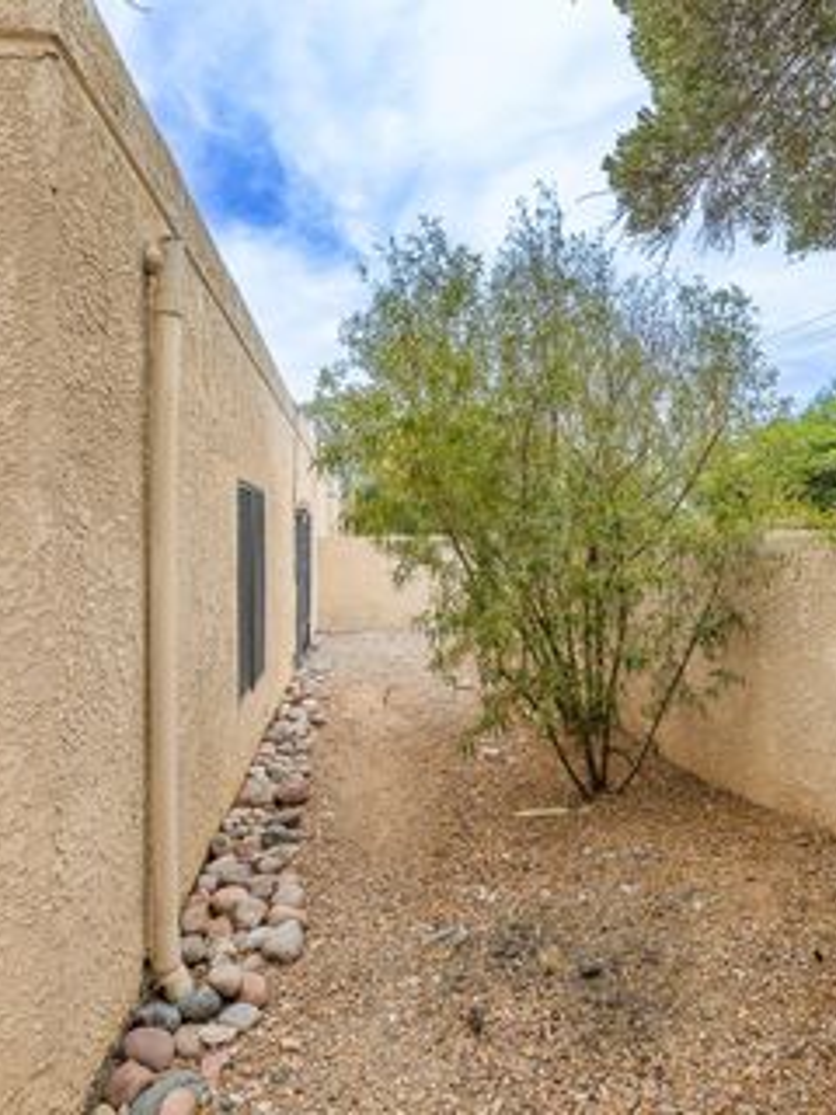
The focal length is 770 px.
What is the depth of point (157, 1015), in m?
3.090
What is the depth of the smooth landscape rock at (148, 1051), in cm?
290.2
